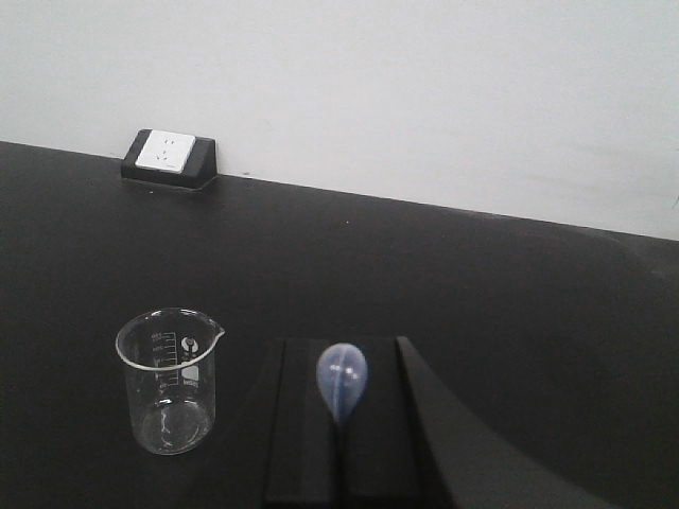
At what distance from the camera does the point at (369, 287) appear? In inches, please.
Close to 26.9 in.
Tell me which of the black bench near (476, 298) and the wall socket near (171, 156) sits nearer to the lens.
The black bench, it seems.
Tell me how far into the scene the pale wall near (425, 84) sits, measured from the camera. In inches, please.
Roughly 33.6 in.
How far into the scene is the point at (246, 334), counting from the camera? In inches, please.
Around 22.7 in.
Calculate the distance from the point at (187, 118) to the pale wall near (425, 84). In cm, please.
The distance is about 43.2 cm.
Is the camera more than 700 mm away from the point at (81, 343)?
No
